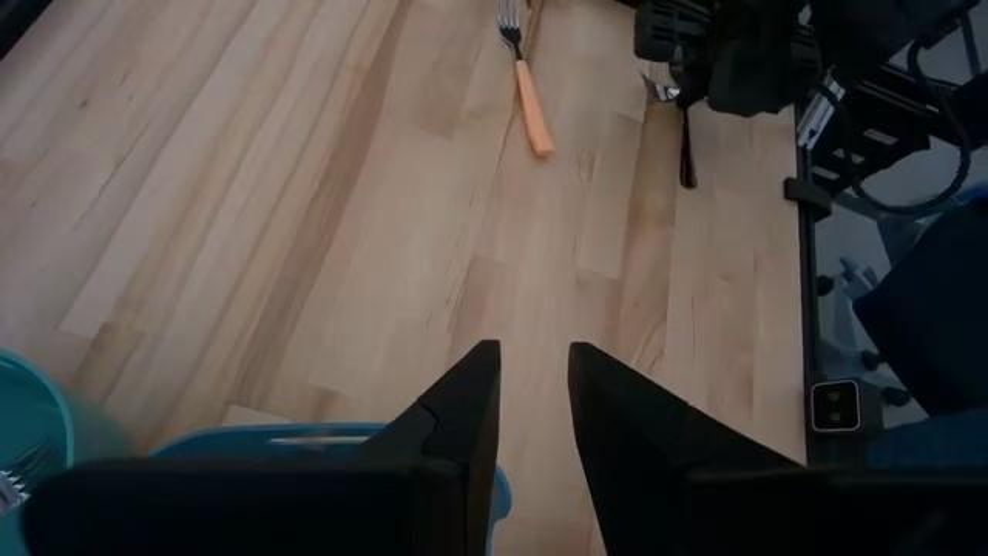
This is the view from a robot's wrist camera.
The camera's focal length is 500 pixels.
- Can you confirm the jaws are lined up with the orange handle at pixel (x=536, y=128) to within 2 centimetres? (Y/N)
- N
